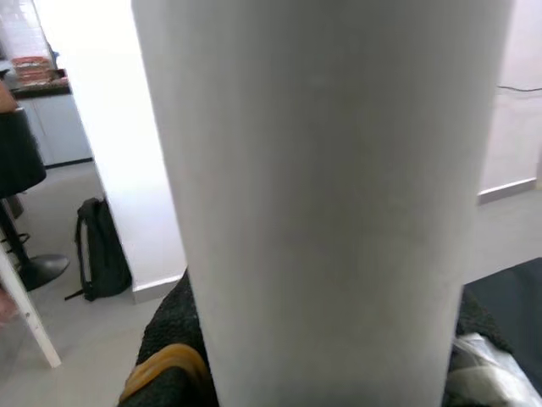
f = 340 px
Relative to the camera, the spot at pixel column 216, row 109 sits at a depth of two inches.
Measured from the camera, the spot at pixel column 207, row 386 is three inches away.
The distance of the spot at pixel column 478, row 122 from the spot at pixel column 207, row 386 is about three inches.
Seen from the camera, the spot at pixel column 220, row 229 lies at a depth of two inches.
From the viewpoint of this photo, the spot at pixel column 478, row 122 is two inches away.
